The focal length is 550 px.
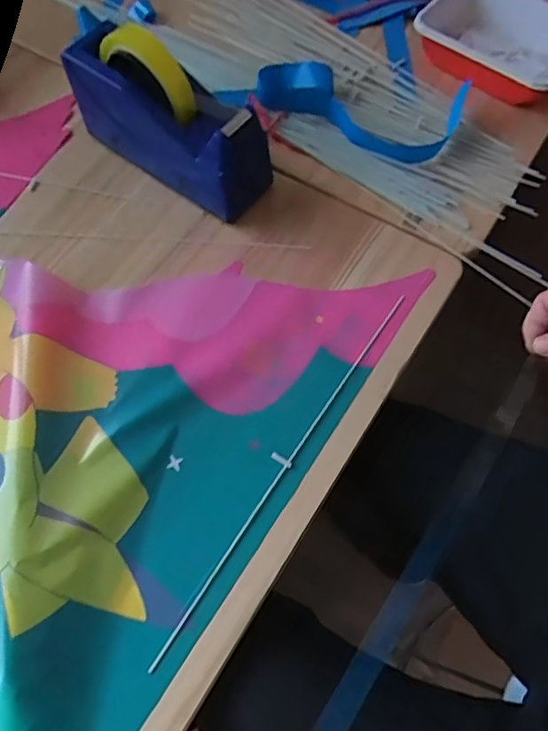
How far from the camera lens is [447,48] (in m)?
0.580

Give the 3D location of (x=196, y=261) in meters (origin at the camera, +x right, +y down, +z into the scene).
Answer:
(-0.074, -0.099, 0.522)

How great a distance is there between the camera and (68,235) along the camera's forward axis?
1.776ft

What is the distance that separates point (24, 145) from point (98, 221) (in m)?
0.143

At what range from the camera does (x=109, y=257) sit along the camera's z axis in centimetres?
53.2

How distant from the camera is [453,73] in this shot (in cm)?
60.2

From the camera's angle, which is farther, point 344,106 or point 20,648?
point 344,106

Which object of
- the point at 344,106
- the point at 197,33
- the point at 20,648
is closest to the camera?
the point at 20,648

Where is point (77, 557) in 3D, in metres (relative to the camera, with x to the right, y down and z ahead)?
(-0.143, 0.140, 0.401)

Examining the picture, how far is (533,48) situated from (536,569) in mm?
550

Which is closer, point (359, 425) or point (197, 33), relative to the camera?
point (359, 425)

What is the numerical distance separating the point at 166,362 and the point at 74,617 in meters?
0.207

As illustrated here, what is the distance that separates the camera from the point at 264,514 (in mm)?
431

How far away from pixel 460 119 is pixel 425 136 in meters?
0.039

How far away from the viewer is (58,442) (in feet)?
1.439

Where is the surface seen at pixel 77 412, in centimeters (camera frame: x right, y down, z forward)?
(-16.1, 3.9, 45.2)

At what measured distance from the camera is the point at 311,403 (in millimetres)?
461

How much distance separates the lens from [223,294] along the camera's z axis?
0.501 m

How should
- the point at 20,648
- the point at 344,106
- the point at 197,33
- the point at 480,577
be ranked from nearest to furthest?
the point at 20,648
the point at 480,577
the point at 344,106
the point at 197,33

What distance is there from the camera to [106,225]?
0.546 metres

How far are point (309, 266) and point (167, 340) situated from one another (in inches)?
5.99

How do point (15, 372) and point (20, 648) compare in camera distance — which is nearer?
point (20, 648)

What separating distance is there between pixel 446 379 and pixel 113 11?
593mm
